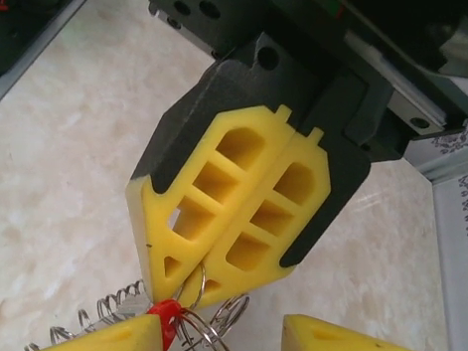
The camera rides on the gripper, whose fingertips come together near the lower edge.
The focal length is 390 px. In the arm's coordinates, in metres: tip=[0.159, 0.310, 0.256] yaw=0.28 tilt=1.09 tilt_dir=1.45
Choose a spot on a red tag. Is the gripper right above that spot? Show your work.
Red tag: at (168, 309)
Going straight down, the gripper lands at: (180, 343)
Error right in the image ≈ -0.007 m
Error up in the image ≈ 0.008 m
Image right, in the arm's axes = (cos(yaw), sin(yaw)) = (cos(0.28), sin(0.28)) = (0.961, 0.276)
Image up, in the arm's axes = (-sin(yaw), cos(yaw)) = (-0.276, 0.961)
Move = error right · image right + error up · image up = -0.007 · (0.961, 0.276) + 0.008 · (-0.276, 0.961) = (-0.009, 0.006) m
Goal = tip + move = (0.159, 0.310) + (-0.009, 0.006) = (0.150, 0.316) m
Distance to move = √((-0.009)² + 0.006²) = 0.011 m
Lined up (within 0.02 m)? 0.011 < 0.02, so yes
